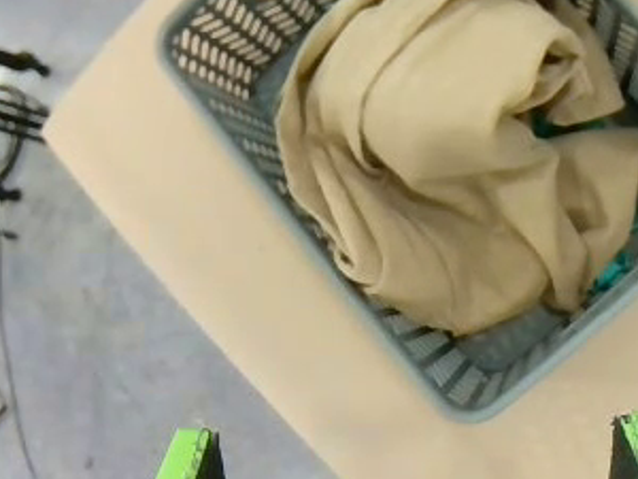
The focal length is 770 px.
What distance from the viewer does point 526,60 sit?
1.056ft

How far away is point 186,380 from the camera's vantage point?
5.156ft

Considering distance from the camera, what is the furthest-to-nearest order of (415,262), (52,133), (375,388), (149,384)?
(149,384) → (52,133) → (375,388) → (415,262)

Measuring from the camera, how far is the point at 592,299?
1.539ft

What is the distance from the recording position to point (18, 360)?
1712mm

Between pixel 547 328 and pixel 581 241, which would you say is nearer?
pixel 581 241

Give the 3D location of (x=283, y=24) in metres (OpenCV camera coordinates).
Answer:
(-0.026, -0.153, 0.538)

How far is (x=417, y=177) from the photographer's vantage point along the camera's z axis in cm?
39.8

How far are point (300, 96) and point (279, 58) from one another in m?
0.15

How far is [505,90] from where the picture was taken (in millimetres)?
325

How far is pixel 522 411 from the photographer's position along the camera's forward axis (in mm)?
507

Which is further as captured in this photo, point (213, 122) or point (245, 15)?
point (245, 15)

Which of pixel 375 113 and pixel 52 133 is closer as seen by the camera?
pixel 375 113

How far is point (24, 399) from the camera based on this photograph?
1.70 metres

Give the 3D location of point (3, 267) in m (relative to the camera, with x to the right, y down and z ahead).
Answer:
(-0.752, 0.073, 1.736)

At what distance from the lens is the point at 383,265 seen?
1.340 feet

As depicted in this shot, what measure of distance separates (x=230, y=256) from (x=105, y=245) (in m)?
1.14

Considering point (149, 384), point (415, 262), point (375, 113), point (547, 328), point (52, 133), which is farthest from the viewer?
point (149, 384)

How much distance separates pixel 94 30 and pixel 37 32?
176 millimetres

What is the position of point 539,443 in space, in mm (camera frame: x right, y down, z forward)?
(148, 142, 502)

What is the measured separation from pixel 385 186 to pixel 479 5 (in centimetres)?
11.9

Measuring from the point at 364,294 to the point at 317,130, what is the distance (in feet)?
0.32

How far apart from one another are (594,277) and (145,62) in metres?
0.39
